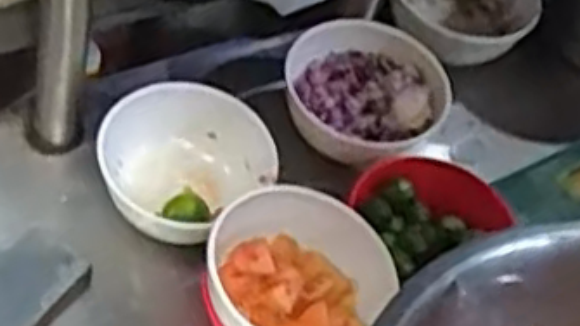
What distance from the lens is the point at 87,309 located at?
0.584 m

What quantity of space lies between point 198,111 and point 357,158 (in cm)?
10.8

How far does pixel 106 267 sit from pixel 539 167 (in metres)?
0.303

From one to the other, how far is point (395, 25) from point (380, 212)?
18.2 centimetres

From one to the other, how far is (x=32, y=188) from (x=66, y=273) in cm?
8.9

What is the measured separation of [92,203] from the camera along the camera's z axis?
2.054 ft

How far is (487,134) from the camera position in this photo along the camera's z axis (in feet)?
2.434

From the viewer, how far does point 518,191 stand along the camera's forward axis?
69.6cm

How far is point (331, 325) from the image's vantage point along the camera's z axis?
0.568 metres

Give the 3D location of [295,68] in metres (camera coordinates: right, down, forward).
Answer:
(0.003, -0.065, 0.701)

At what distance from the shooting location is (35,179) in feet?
2.075

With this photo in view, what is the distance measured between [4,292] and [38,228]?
53 millimetres

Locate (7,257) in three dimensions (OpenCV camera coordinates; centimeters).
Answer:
(-16.5, 5.5, 56.6)

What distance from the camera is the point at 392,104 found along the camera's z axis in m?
0.689

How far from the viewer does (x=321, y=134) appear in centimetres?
66.9

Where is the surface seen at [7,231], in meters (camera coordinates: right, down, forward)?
(-0.173, 0.042, 0.595)

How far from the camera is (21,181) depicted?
629 mm

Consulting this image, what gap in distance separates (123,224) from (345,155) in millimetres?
153
